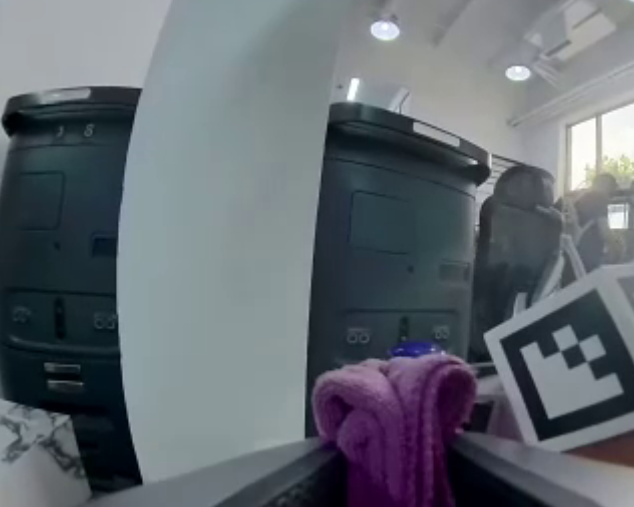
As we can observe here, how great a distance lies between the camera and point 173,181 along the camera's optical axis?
31.2 centimetres

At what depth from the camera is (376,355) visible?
0.64 meters

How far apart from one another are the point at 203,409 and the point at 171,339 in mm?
86

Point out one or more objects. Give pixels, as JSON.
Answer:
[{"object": "purple cloth", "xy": [388, 489]}]

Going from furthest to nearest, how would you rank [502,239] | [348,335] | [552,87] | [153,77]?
[552,87] > [502,239] > [348,335] > [153,77]

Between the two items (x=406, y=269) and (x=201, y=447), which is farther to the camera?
(x=406, y=269)

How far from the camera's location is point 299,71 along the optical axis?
317 mm

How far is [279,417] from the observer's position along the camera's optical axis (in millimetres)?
323

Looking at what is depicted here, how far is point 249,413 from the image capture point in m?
0.32

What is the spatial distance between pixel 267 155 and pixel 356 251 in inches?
13.78

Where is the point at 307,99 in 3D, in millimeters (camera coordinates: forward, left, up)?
(319, 14, 166)

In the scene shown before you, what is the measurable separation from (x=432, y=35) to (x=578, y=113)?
337.1 cm

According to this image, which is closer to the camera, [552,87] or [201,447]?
[201,447]

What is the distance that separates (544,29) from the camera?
12.120ft

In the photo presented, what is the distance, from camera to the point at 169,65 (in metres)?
0.31

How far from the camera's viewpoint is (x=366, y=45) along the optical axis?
5353 mm

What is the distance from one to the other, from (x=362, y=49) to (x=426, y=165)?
19.809 ft

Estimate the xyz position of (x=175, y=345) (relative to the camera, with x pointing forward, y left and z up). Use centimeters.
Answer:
(31.5, 15.4, -9.5)
